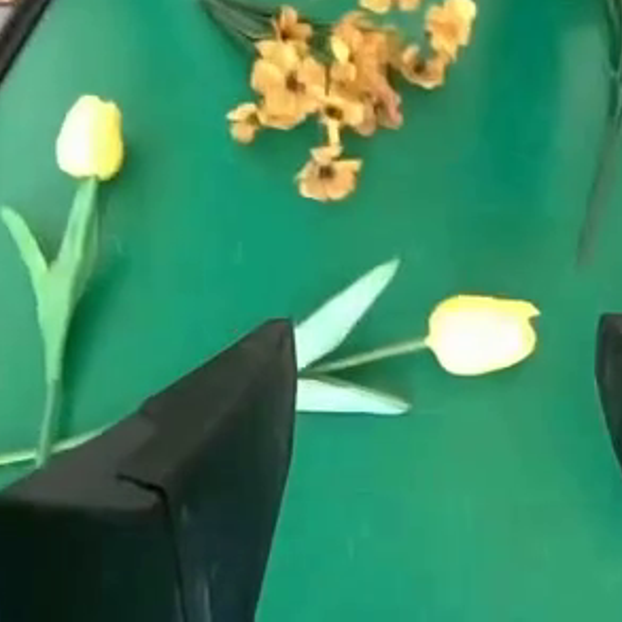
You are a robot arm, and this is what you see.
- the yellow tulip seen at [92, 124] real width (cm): 3
